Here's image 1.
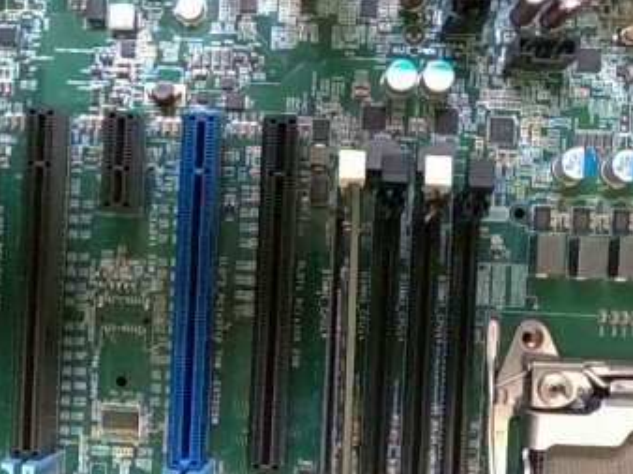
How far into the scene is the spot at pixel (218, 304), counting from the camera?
Depth: 192 mm.
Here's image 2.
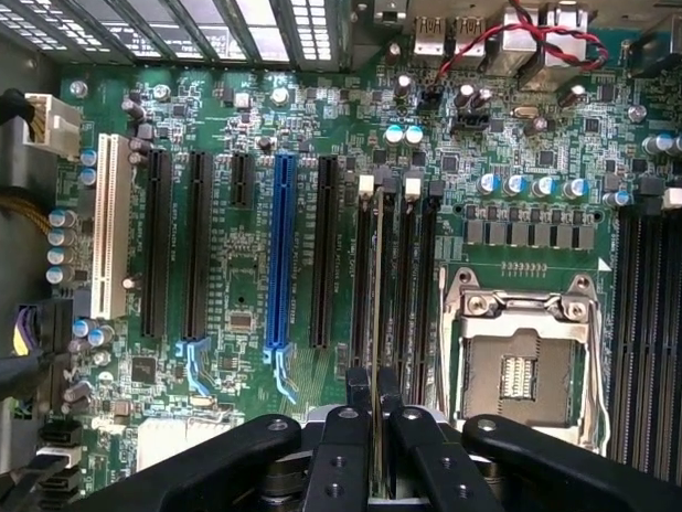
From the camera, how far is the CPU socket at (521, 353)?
About 205 mm.
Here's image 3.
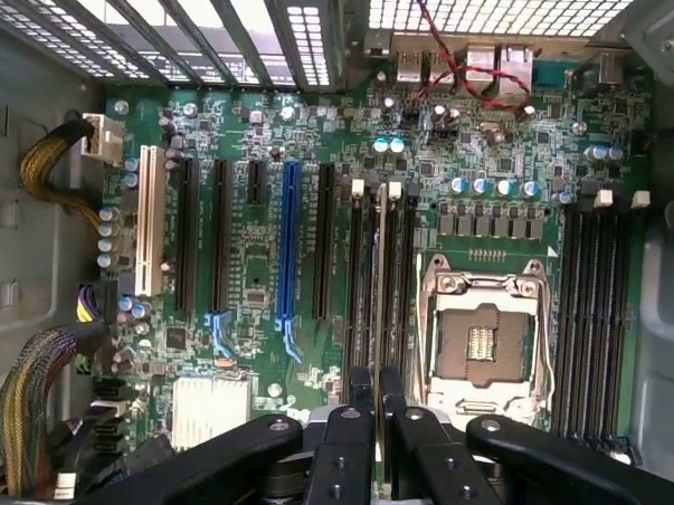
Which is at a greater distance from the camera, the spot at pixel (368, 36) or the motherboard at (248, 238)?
The motherboard at (248, 238), I'd say.
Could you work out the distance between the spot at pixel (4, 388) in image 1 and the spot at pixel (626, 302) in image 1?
Roughly 165 mm in a straight line.
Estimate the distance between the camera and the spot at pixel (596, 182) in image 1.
About 196 mm from the camera.
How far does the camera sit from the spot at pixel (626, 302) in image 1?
The depth is 194 mm.
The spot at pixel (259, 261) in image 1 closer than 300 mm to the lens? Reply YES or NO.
YES
